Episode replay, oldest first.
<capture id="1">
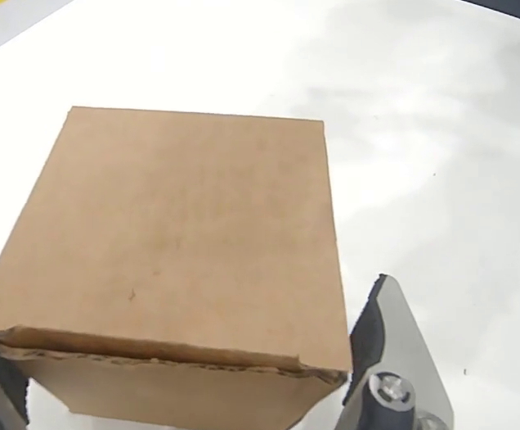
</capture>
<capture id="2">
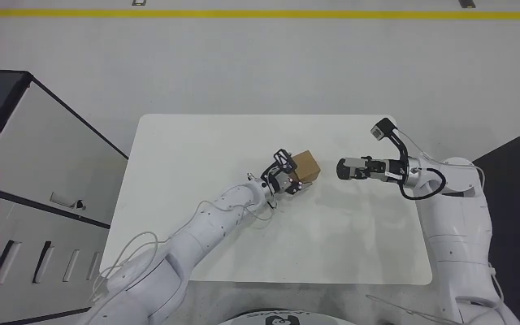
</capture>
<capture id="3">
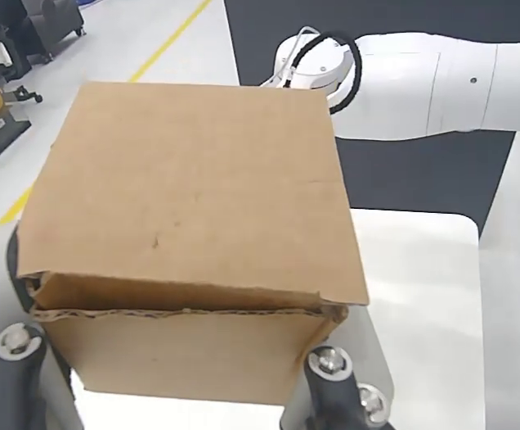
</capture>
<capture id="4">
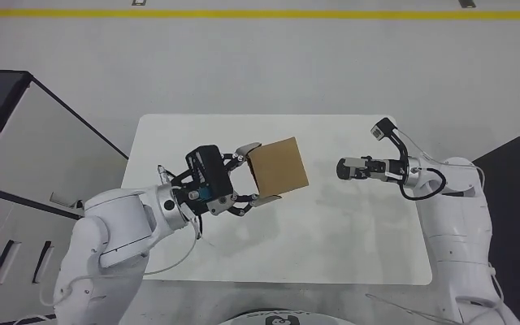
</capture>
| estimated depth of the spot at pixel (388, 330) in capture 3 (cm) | 55.3 |
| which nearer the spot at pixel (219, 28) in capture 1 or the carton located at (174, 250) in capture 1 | carton located at (174, 250) in capture 1 |
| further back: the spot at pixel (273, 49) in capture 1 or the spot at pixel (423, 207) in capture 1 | spot at pixel (273, 49) in capture 1 |
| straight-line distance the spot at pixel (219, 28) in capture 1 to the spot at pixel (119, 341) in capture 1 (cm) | 29.6 |
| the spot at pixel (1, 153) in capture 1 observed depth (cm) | 21.8 |
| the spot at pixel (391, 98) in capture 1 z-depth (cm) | 28.6 |
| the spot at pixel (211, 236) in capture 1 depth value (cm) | 9.7 |
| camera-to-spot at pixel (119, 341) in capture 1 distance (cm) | 8.1 |
